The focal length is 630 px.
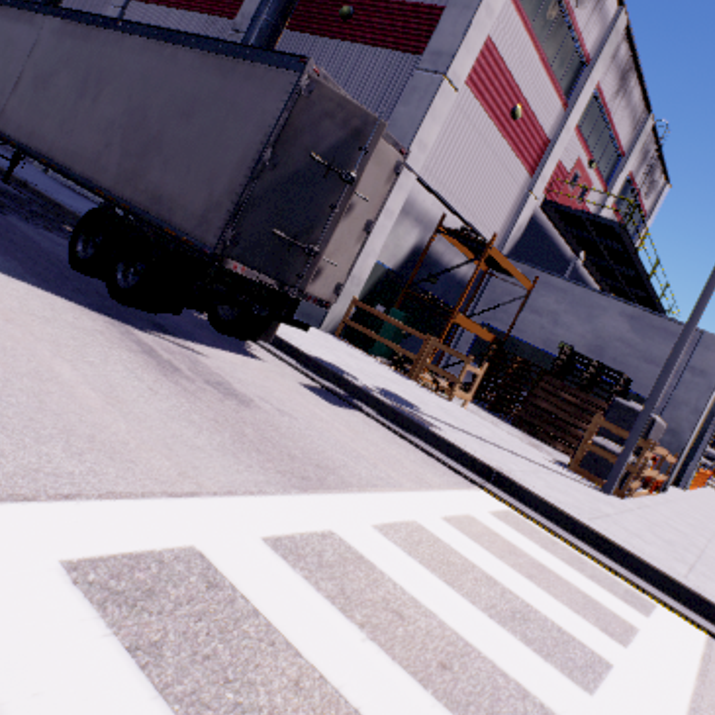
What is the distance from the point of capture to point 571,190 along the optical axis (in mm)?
25702

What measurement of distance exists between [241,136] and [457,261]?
13.9 metres

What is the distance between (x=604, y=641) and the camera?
211 inches

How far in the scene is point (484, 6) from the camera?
15.7 meters

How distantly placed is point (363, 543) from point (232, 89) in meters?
6.37

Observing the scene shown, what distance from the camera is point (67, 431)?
4.10 m

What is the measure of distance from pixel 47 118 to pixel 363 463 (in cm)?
880

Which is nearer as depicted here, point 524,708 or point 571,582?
point 524,708

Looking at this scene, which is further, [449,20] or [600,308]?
[600,308]

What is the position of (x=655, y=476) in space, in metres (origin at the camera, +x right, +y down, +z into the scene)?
(7.36, 2.86, 15.95)

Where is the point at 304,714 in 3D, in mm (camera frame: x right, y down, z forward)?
(-217, 1447, 2732)

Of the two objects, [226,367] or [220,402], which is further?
[226,367]

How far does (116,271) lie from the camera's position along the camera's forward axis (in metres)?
8.89

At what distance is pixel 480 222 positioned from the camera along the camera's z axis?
21.1 meters

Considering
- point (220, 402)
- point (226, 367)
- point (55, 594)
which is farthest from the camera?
point (226, 367)

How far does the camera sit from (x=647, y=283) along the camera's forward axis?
94.6 feet

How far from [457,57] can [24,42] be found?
33.5ft

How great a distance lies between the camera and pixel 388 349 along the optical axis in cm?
1757

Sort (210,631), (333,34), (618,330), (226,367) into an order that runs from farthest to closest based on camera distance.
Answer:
(618,330) > (333,34) > (226,367) > (210,631)

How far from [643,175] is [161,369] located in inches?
1224

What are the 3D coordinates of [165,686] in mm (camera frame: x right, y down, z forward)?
(-722, 1223, 2484)

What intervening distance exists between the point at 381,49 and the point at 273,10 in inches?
131

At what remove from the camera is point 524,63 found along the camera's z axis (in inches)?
738
